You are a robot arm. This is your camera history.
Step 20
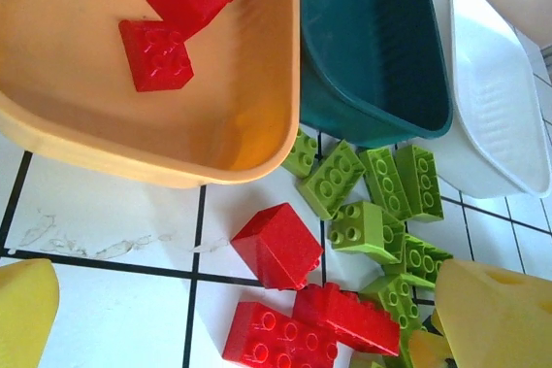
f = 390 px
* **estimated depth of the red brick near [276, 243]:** 218 mm
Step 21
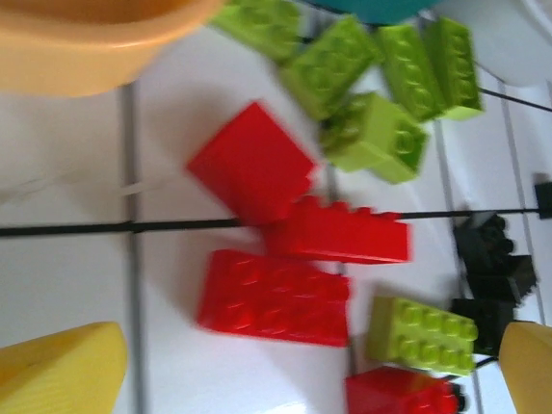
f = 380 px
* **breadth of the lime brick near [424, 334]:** 32 mm
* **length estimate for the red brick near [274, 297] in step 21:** 62 mm
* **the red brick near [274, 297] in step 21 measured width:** 32 mm
